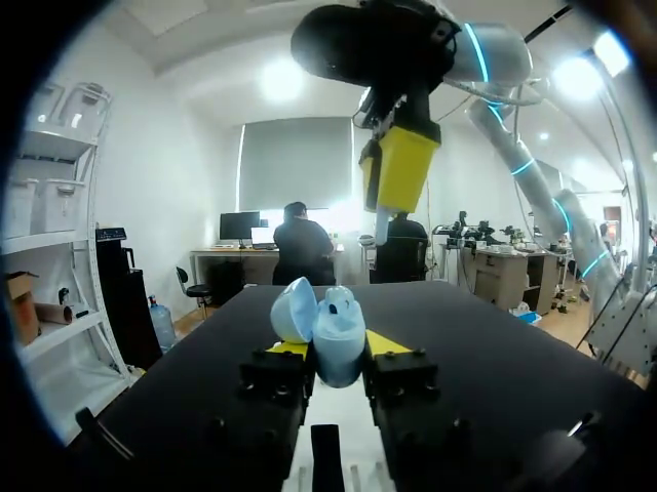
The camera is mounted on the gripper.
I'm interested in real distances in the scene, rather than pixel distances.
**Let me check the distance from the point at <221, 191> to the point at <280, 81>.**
1.66 metres.

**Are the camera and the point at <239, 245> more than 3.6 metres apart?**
No.

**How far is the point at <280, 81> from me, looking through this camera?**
1.66 metres.

